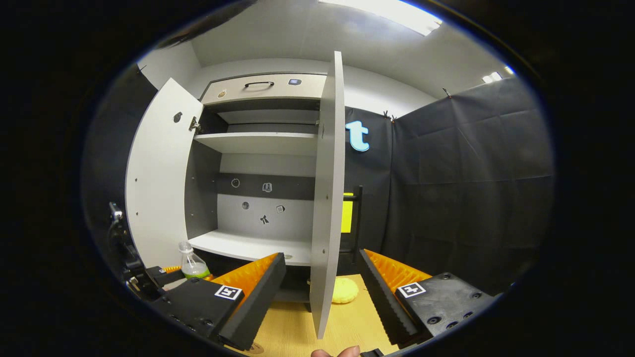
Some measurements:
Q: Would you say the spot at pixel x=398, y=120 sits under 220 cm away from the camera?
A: yes
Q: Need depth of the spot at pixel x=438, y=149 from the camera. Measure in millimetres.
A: roughly 791 mm
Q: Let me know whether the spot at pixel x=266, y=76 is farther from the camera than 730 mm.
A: no
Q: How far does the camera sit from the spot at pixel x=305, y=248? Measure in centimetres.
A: roughly 61.9 cm
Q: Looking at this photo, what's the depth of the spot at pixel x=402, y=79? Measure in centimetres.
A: roughly 222.6 cm
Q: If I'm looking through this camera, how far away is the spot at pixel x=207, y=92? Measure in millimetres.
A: roughly 430 mm
